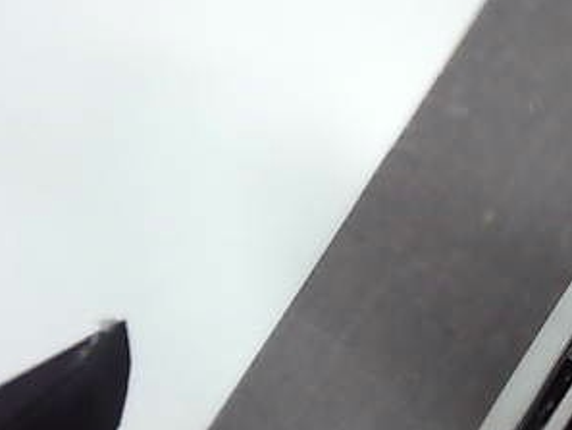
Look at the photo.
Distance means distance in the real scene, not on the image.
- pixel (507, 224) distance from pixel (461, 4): 8.3 inches.
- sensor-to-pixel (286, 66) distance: 24.9 inches.
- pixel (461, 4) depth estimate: 27.6 inches.
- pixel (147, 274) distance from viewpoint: 24.7 inches.
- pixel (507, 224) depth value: 23.2 inches.
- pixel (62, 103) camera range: 21.9 inches.
